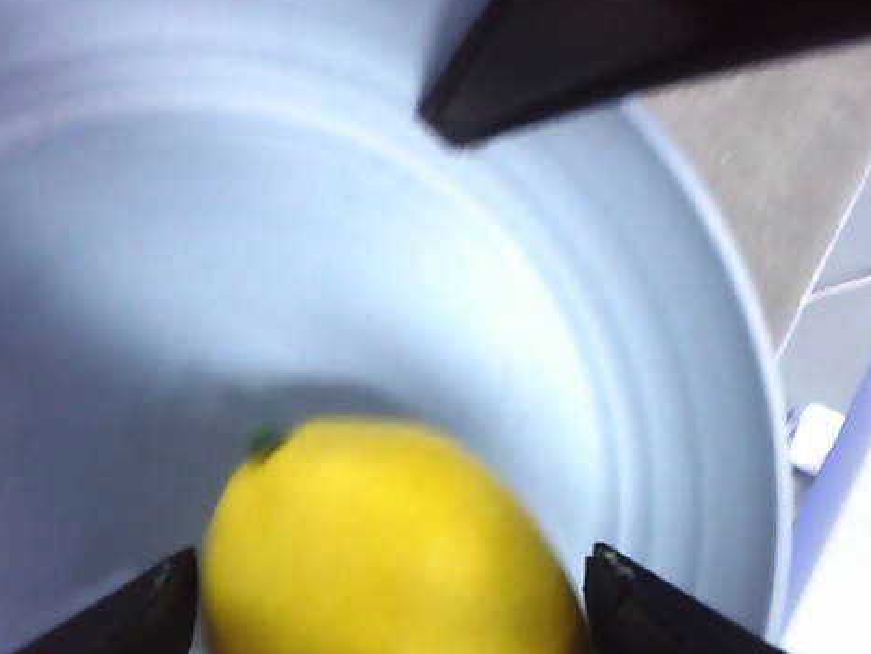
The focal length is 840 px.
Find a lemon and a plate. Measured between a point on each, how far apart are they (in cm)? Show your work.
Lemon: at (400, 645), depth ≈ 11.0 cm
Plate: at (65, 236), depth ≈ 16.9 cm
Difference across the image ≈ 9.3 cm
Depth difference = 16.9 - 11.0 = 5.9 cm
Straight-line distance = √(difference across the image² + depth difference²) = √(9.3² + 5.9²) = 11.0 cm
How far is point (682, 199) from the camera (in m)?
0.18
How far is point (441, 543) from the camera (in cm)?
11.5
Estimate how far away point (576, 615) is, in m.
0.12
